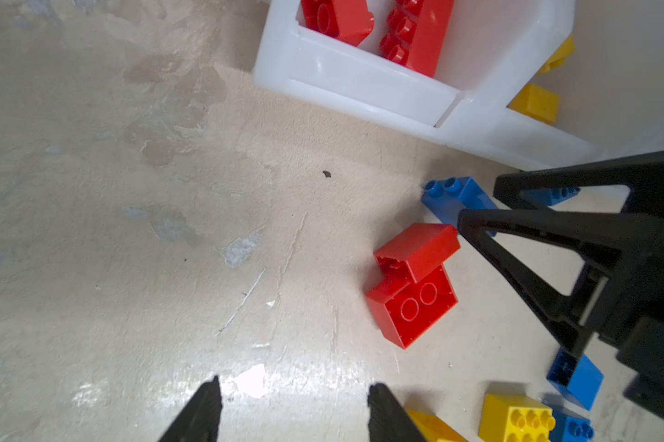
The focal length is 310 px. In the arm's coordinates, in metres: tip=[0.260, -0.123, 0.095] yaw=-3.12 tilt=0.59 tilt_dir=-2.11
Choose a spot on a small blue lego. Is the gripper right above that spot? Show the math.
Small blue lego: pixel (576, 377)
Going straight down, the gripper lands at: (244, 329)
Offset right in the picture ≈ 0.263 m
Offset up in the picture ≈ -0.059 m
Picture right, in the arm's axes = (cos(yaw), sin(yaw)) = (cos(-3.12), sin(-3.12)) = (-1.000, -0.022)
Picture up, in the arm's axes = (-sin(yaw), cos(yaw)) = (0.022, -1.000)
Move = offset right * picture right + offset up * picture up = 0.263 * (-1.000, -0.022) + (-0.059) * (0.022, -1.000) = (-0.264, 0.053) m
Target = tip + move = (0.260, -0.123) + (-0.264, 0.053) = (-0.004, -0.070) m
Length of the move = sqrt((-0.264)^2 + 0.053^2) = 0.269 m
Lined up (within 0.02 m)? 0.269 >= 0.02, so no
